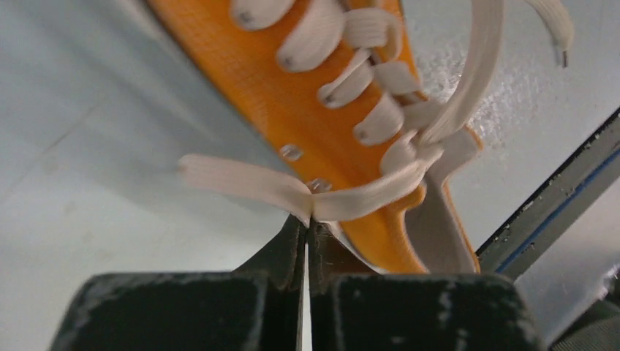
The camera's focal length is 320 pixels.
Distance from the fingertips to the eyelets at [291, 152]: 3.9cm.
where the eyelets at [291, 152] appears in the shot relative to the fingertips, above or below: Above.
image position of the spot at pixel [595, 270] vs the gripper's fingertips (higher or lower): Lower.
